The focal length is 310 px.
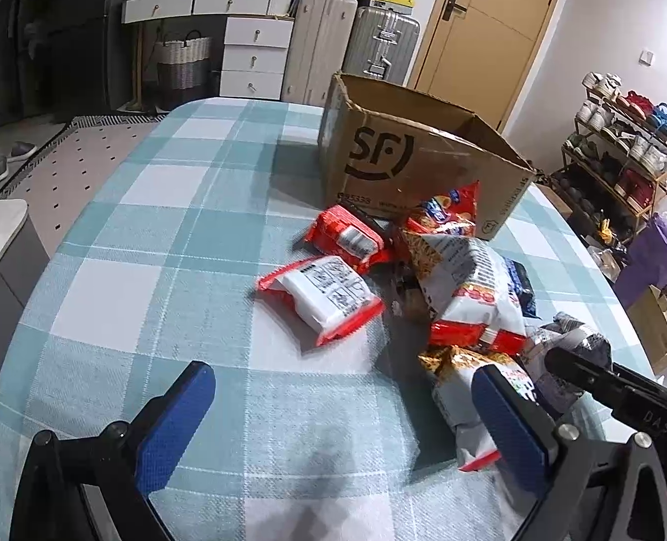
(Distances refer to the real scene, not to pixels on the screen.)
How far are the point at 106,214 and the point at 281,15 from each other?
1.897 m

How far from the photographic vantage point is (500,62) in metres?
2.311

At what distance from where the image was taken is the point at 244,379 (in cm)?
19.6

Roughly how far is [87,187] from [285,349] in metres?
1.470

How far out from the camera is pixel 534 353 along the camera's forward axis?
21.6cm

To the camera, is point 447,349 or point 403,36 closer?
point 447,349

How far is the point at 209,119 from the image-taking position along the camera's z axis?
1.567 feet

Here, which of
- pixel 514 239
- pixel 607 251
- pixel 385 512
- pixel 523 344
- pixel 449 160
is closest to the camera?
pixel 385 512

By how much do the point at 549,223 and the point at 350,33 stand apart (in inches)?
71.28

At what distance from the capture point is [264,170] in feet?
1.261

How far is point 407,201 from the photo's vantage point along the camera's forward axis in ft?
1.131

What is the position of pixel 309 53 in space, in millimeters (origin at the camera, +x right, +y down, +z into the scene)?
(-162, -1387, 1622)

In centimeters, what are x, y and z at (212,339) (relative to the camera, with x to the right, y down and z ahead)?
(-9.0, 5.0, 21.2)

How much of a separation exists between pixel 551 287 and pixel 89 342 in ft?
1.741

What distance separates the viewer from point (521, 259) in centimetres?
38.4

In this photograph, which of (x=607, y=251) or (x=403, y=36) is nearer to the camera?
(x=607, y=251)

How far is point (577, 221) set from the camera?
1.668 meters

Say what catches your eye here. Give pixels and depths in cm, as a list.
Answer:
- bench (151,262): 24.5 cm
- open box (412,162): 30.5 cm
- grey printed packet (577,347): 18.8 cm
